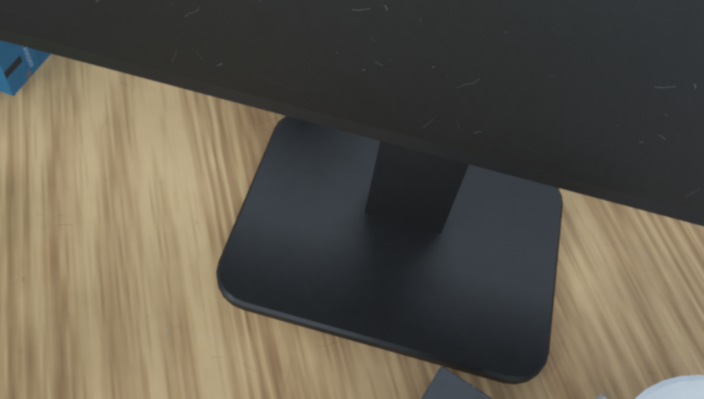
<question>So how far away from us is the point at column 481, row 180 in this picture?</question>
<answer>0.518 meters</answer>
<question>Tell me if the monitor near column 432, row 120 is nearer to the camera than 0.6 meters. Reply YES or NO.</question>
<answer>YES</answer>
<question>i need the depth for the point at column 427, row 361</question>
<answer>0.442 meters</answer>
<question>Give me the depth of the point at column 647, row 100.</question>
<answer>0.338 meters</answer>
<question>In three-dimensional space, how far apart are the point at column 647, row 100 and the point at column 268, row 85?</question>
<answer>0.197 meters</answer>
